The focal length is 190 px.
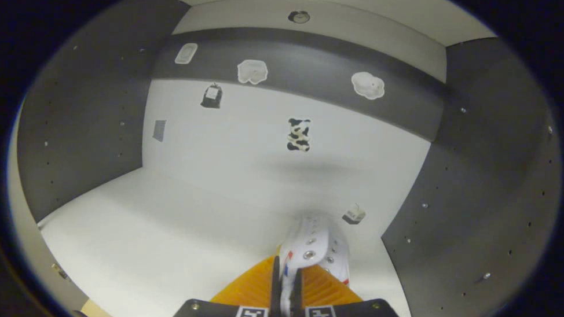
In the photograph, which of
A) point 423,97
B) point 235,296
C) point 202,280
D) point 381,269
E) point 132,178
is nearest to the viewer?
point 235,296

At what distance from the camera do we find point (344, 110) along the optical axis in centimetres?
24.9

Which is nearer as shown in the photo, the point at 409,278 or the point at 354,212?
the point at 409,278

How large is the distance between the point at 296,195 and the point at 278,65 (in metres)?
0.230

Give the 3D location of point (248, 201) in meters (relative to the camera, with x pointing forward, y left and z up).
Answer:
(0.307, 0.059, -0.083)

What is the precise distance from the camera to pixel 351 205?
0.946ft

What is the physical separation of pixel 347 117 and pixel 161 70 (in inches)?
13.19

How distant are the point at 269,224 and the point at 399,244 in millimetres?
206

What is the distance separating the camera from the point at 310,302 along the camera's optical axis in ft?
0.227

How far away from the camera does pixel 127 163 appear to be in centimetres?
26.4

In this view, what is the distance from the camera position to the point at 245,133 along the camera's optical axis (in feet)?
0.903

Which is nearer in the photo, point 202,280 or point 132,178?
point 202,280

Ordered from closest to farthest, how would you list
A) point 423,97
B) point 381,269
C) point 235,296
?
point 235,296 → point 381,269 → point 423,97

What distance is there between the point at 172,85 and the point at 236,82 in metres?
0.124

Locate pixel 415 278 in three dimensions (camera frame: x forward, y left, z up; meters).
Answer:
(0.134, -0.164, -0.158)

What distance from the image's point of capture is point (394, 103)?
23.3 cm

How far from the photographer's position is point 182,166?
0.303 m

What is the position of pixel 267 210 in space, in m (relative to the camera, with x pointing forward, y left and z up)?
(0.301, 0.024, -0.098)

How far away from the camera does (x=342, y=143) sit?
0.263 metres

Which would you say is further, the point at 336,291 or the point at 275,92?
the point at 275,92

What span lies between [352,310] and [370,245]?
24.2 cm

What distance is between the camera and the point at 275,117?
0.864ft

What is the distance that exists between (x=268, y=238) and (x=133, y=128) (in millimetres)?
326
